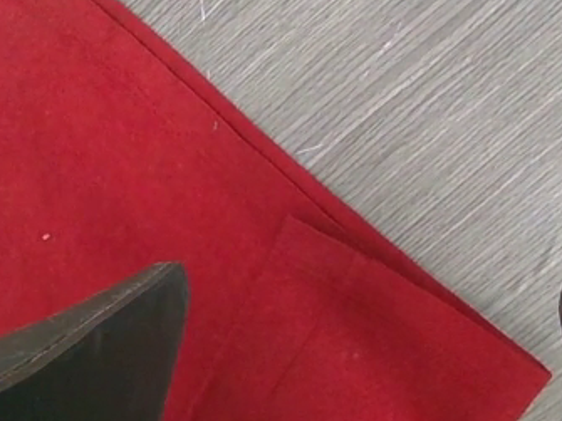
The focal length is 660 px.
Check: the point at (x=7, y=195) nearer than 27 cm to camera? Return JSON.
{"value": false}
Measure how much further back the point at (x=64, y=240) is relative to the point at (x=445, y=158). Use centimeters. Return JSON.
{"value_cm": 5.4}
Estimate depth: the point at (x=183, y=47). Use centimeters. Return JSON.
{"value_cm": 32.7}
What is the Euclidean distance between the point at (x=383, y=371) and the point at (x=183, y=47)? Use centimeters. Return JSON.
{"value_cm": 18.0}
